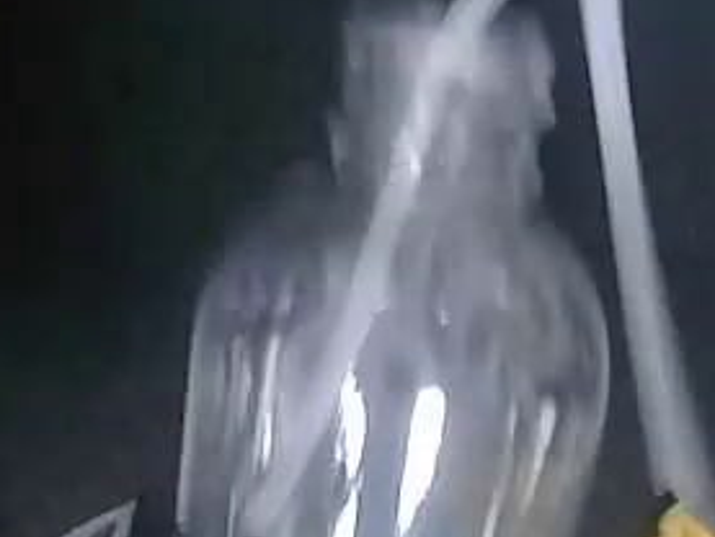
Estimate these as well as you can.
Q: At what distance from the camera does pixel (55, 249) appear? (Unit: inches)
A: 5.8 in
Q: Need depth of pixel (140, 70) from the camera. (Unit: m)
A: 0.143 m
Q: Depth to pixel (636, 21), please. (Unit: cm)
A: 14.1 cm
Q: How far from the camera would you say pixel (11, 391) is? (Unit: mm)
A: 153 mm
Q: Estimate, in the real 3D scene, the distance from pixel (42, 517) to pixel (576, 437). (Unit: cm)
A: 7.3 cm
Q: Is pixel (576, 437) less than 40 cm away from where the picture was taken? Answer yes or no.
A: yes
